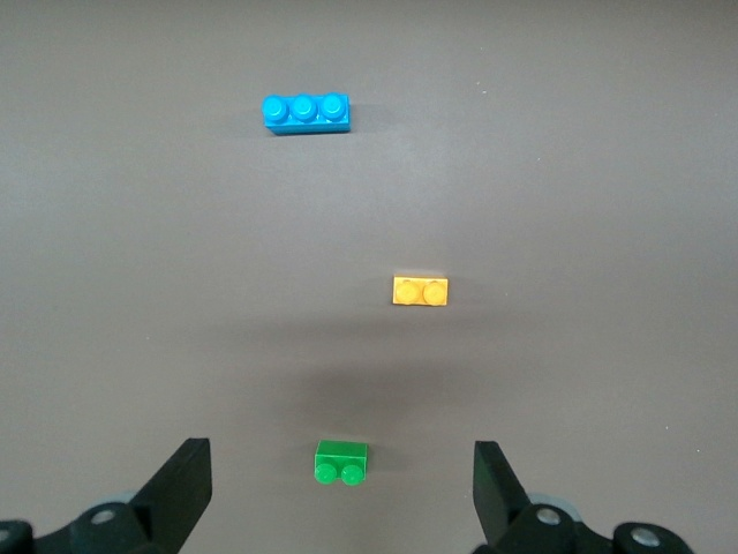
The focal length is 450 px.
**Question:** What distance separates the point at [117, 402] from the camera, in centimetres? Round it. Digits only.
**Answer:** 58

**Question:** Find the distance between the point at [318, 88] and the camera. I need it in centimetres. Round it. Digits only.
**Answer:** 52

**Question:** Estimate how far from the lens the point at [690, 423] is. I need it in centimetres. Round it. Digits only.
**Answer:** 57

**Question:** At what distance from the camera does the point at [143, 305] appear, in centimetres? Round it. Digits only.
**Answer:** 56

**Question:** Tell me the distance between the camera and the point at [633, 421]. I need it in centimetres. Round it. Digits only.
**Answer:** 57

